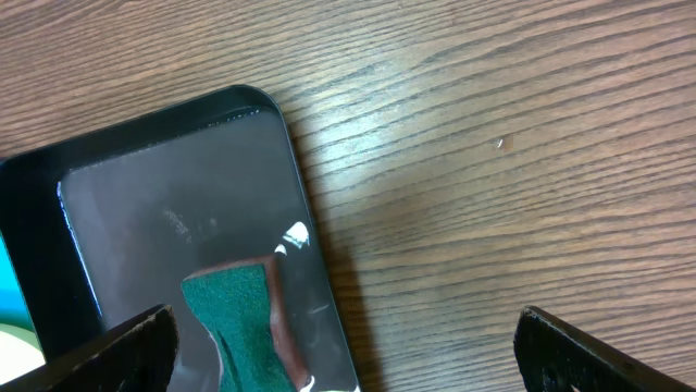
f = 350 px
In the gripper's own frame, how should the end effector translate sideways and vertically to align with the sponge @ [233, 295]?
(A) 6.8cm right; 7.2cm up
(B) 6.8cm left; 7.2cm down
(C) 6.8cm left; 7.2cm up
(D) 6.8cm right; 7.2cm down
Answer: B
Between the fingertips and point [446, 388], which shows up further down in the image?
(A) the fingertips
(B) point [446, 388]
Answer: B
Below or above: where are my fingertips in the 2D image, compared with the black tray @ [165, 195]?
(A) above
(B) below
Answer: B
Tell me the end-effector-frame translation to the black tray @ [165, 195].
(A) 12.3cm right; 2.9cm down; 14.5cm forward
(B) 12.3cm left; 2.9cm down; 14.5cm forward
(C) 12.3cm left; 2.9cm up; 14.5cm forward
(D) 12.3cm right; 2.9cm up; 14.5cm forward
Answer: B
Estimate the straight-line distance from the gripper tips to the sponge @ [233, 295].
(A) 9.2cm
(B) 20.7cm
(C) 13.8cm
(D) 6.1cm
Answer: C
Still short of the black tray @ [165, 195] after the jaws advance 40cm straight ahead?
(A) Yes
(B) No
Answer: B
